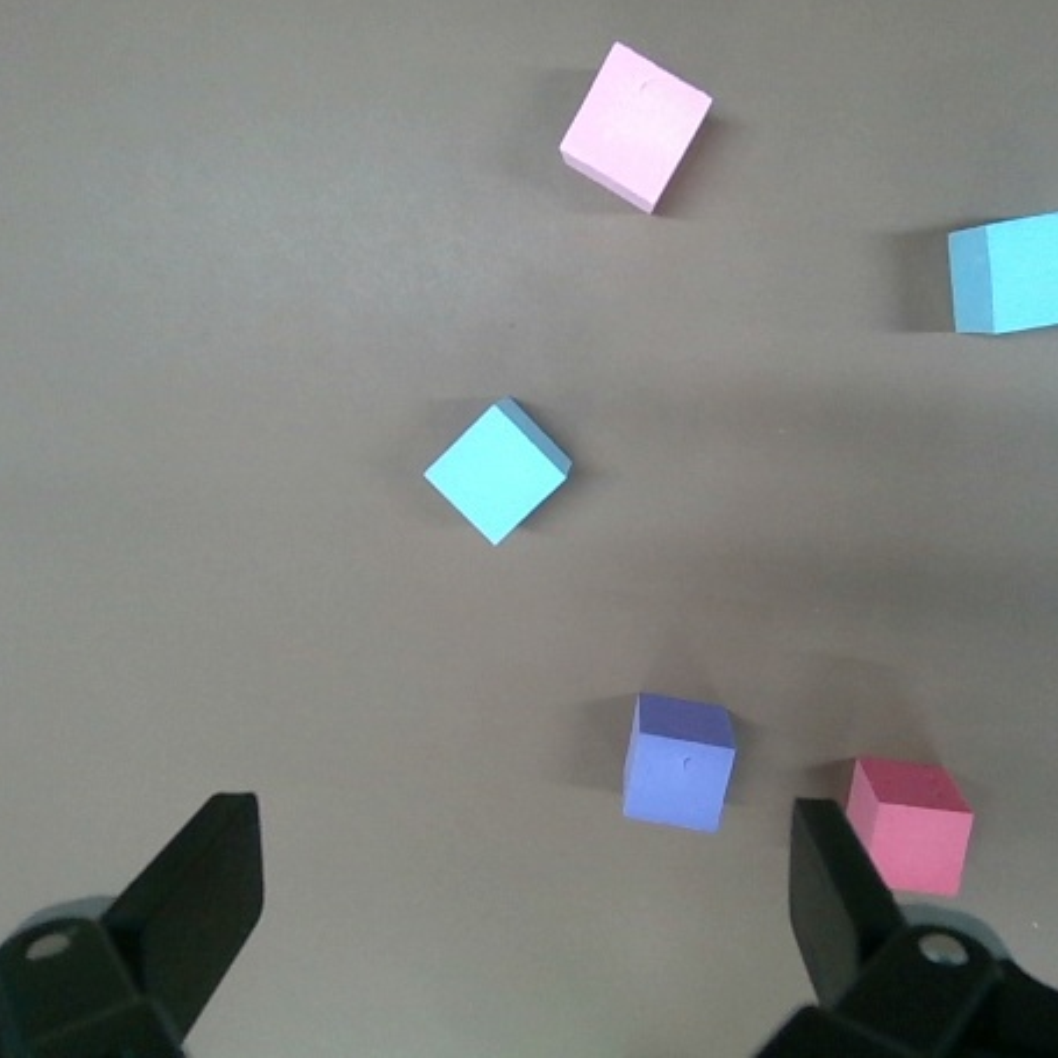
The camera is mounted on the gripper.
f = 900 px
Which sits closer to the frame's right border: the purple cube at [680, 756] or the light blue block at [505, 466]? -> the purple cube
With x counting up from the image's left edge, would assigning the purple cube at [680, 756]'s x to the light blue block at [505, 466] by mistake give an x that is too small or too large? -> too large
